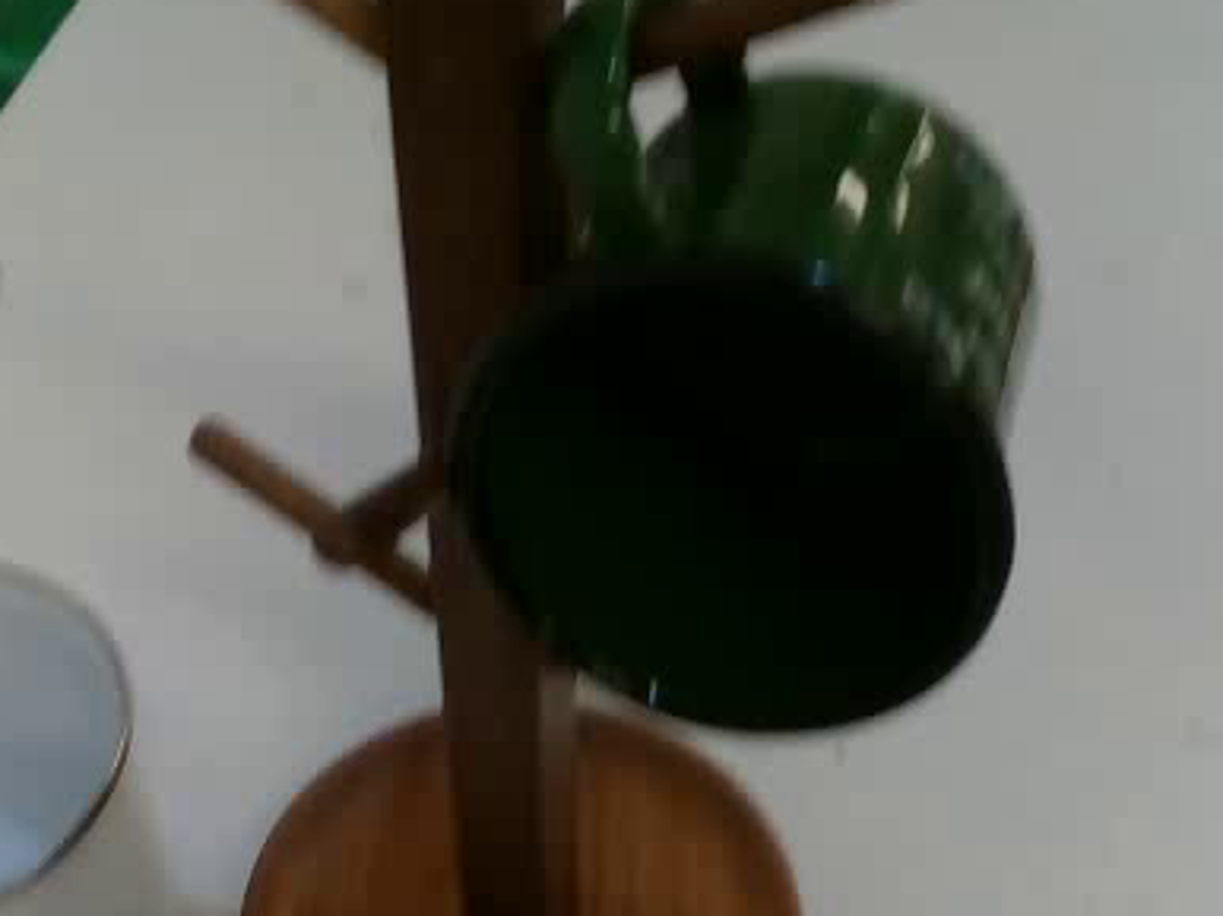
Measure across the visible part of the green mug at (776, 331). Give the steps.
Actual size ≈ 10.9 cm
Endpoints: (674, 711), (844, 81)
Size in the image = √((844 - 674)² + (711 - 81)²) = 653 px
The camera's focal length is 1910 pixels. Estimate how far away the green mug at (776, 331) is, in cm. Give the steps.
Depth = focal length × actual size / size in the image = 1910 × 10.9 / 653 = 31.9 cm
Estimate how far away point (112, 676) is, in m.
0.473
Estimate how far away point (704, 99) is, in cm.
29.9
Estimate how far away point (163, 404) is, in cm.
67.3
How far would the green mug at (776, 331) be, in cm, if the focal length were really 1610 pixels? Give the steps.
Depth = focal length × actual size / size in the image = 1610 × 10.9 / 653 = 26.9 cm
